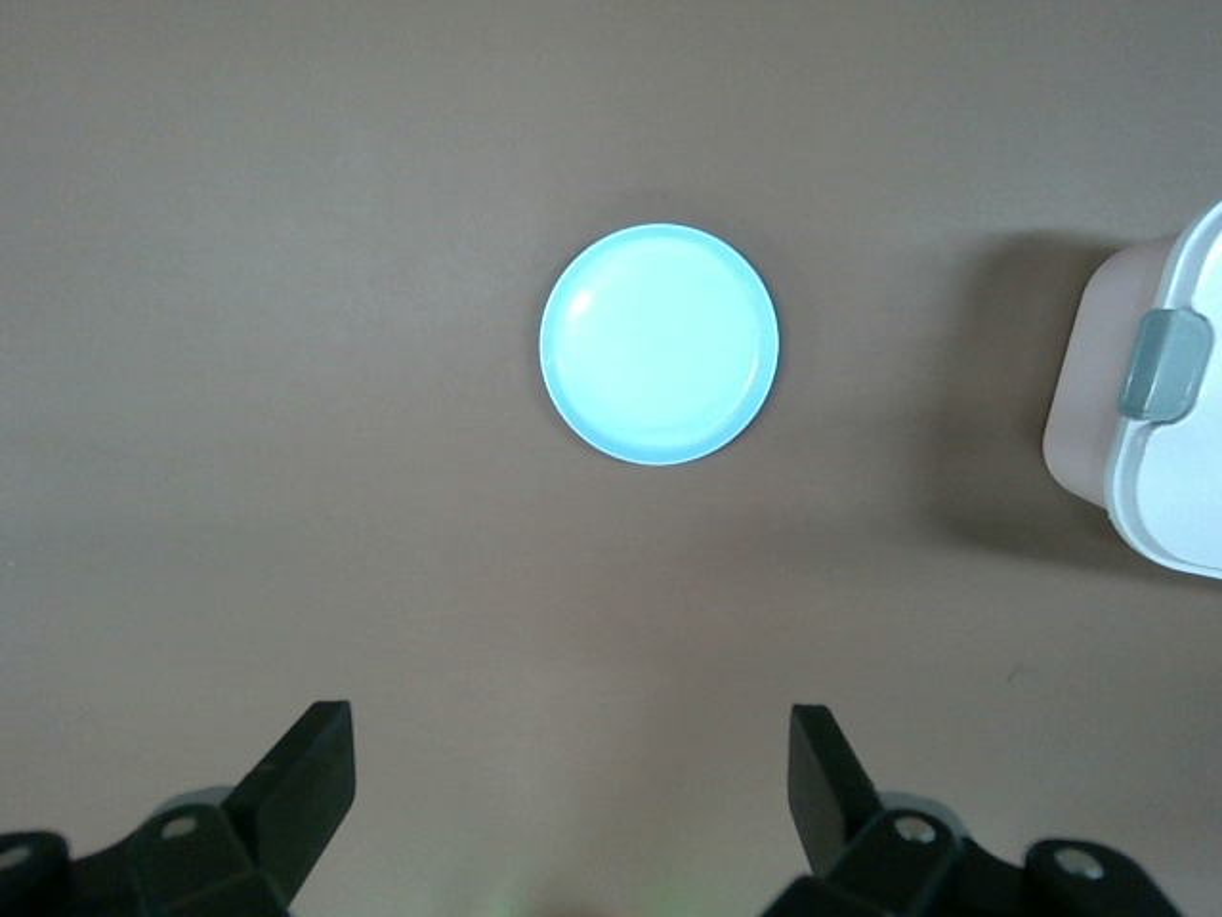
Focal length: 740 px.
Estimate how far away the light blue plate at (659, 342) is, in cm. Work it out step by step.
Real size ~ 18.5 cm
Edge pixels: (659, 224), (659, 463)
Size in pixels = 463 - 224 = 239 px
Depth = focal length * real size / size in pixels = 740 * 18.5 / 239 = 57.3 cm
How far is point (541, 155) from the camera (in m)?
0.575
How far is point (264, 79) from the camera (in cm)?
57.3
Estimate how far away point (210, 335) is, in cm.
60.9
